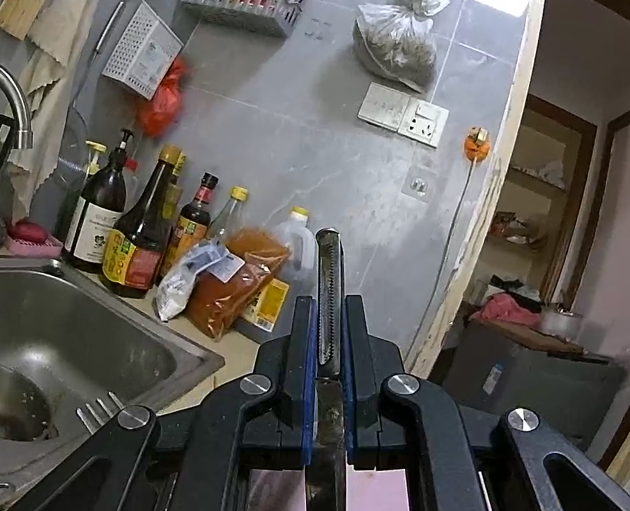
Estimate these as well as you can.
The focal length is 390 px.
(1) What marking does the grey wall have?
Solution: It has thin, pale, marble-like veins running across the tiles.
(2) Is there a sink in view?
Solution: Yes, on the left.
(3) what is distance of the surface at column 160, row 441 to the camera
Solution: 6.8 cm
(4) how much deeper in the frame is the surface at column 420, row 282 than the point @ column 22, row 400
Solution: 36.6 cm
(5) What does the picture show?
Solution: A black gripper holds a metal utensil upright in a kitchen, with a metal sink, bottles and bagged goods by a grey tiled wall, and a cluttered area through a doorway on the right.
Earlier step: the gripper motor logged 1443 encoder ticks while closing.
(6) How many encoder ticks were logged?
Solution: The gripper motor logged 1443 encoder ticks.
(7) Tell me the distance from the viewpoint to the surface at column 58, row 263.
Solution: 57.2 cm
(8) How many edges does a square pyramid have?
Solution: A square pyramid has eight edges.
